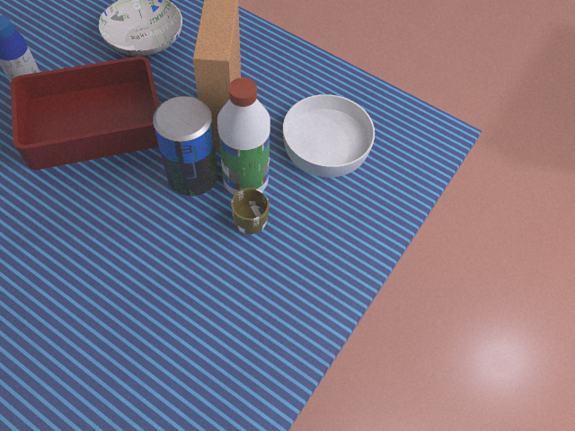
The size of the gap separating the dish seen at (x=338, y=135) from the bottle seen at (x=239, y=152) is 4 cm.
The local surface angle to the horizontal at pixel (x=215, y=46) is 0°.
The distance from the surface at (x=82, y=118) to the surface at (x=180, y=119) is 22 cm.
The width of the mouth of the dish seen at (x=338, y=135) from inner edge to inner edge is 12 cm.
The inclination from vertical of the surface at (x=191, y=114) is 90°.
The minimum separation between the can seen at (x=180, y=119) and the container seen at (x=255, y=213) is 5 cm.
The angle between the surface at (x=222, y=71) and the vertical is 0°.
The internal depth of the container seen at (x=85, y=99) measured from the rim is 4 cm.
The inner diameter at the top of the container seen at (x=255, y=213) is 4 cm.
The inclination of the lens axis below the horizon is 60°.
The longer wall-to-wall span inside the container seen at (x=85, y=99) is 17 cm.
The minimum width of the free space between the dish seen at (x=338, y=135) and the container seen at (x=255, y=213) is 8 cm.
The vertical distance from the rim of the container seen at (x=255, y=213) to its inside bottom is 3 cm.
